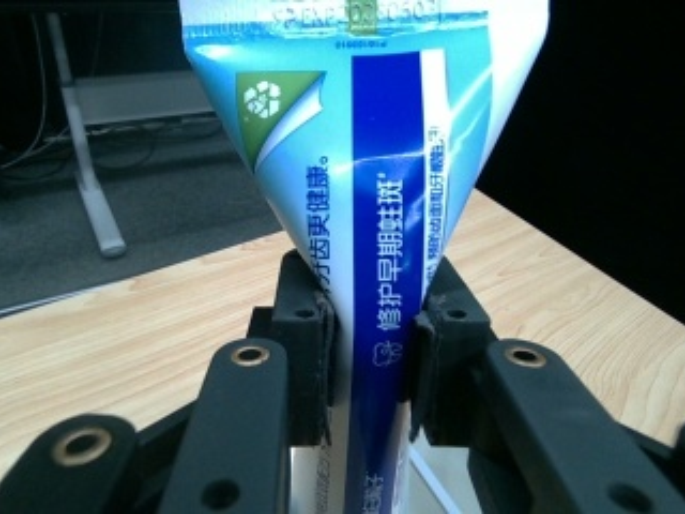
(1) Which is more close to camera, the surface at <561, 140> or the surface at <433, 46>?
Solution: surface at <433, 46>
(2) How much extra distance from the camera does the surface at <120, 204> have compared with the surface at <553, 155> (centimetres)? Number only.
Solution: 69.1
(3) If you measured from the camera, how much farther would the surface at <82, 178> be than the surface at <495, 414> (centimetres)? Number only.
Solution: 142.6
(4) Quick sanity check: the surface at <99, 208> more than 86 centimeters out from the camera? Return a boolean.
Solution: True
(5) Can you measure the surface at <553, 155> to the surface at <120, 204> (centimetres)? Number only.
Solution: 131.2
